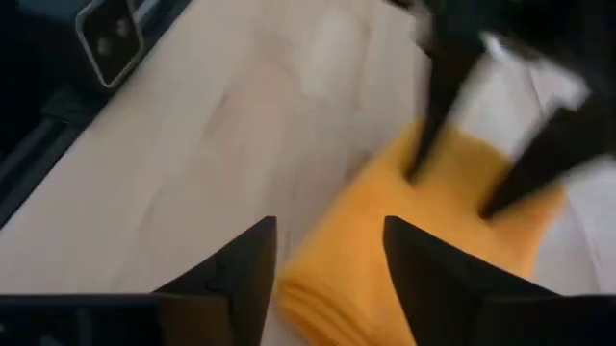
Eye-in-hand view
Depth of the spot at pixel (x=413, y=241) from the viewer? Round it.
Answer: Approx. 3 inches
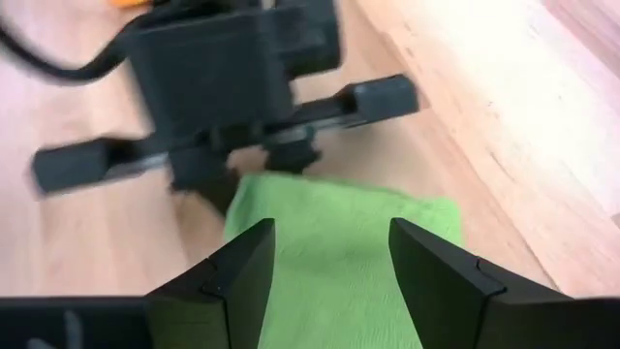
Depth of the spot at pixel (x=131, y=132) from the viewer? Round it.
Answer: Approx. 9 inches
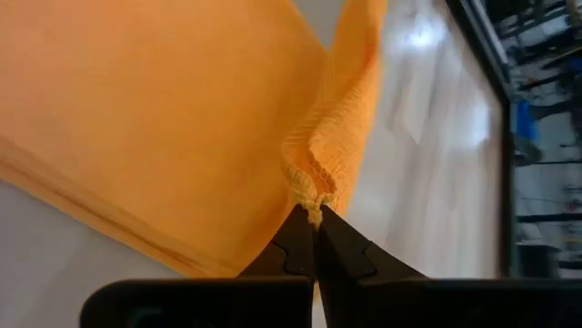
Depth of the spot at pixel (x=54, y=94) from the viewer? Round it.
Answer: Approx. 5 inches
